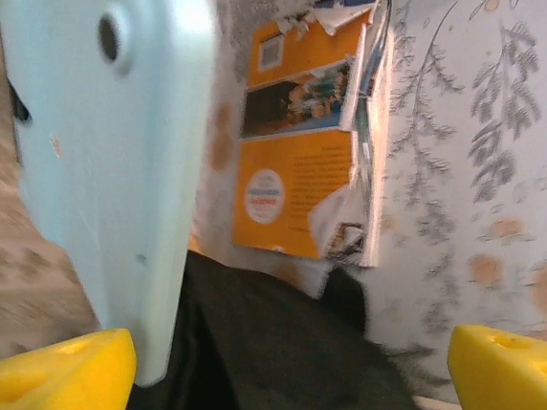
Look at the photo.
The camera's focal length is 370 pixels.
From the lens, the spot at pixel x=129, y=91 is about seventy-one millimetres away.
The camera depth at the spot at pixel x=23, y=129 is one hundred thirty-six millimetres.
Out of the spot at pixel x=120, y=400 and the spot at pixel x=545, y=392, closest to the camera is the spot at pixel x=545, y=392.
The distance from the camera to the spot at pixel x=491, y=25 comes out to two hundred twenty-five millimetres.
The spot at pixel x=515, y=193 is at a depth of two hundred five millimetres.
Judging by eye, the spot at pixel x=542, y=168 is one hundred ninety-seven millimetres from the camera.
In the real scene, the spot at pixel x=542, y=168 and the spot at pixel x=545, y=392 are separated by one hundred seventy-nine millimetres, point to point.
